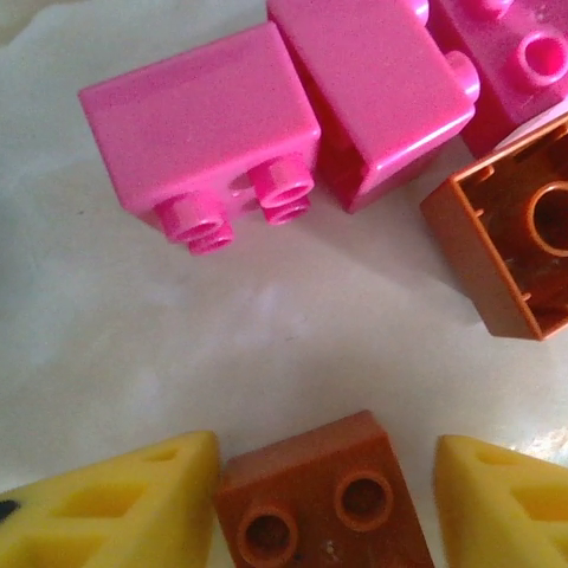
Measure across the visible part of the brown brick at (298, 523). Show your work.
Actual span ≈ 3.1 cm
Endpoints: (229, 547), (406, 486)
Span in the image = sqrt((406 - 229)^2 + (547 - 486)^2) = 187 px
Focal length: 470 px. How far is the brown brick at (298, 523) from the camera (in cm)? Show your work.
Distance = focal length * actual span / span in the image = 470 * 3.1 / 187 = 7.8 cm
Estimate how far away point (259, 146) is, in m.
0.07
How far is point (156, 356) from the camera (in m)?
0.10
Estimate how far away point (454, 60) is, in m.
0.07
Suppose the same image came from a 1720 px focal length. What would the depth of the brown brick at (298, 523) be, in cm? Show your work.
Distance = focal length * actual span / span in the image = 1720 * 3.1 / 187 = 28.5 cm
